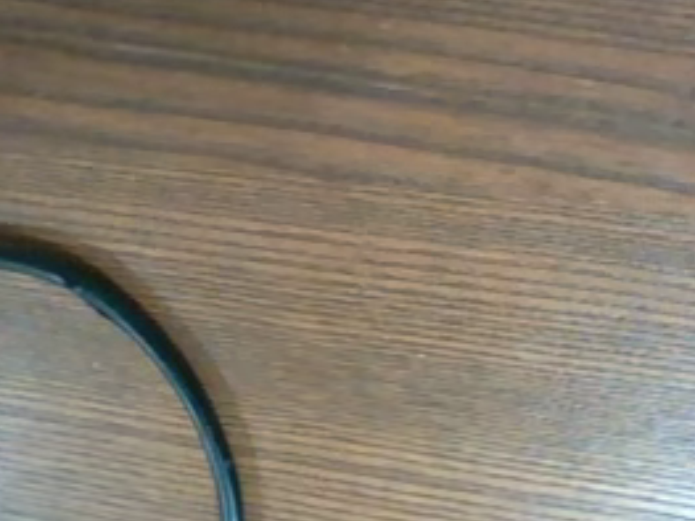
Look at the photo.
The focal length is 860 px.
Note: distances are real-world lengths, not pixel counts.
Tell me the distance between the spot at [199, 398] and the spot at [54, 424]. roughly 3.9 centimetres
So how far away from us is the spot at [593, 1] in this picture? roughly 18.1 centimetres
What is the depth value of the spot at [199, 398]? roughly 20.5 centimetres
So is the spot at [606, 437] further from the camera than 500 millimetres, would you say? no
